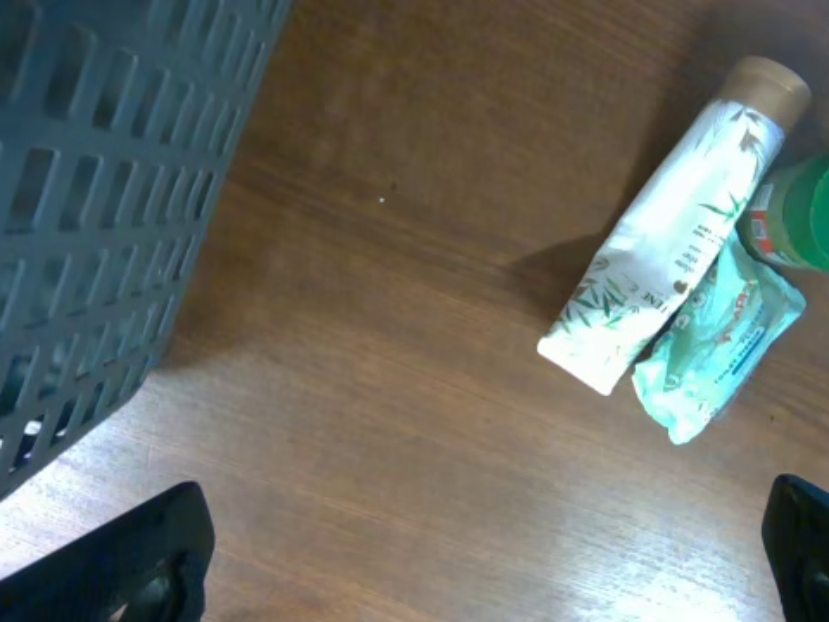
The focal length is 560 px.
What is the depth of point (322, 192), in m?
0.351
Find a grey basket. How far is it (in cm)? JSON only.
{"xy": [97, 88], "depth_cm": 17.7}
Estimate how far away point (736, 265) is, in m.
0.328
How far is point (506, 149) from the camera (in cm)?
35.0
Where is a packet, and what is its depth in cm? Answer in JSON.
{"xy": [745, 304], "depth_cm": 32.4}
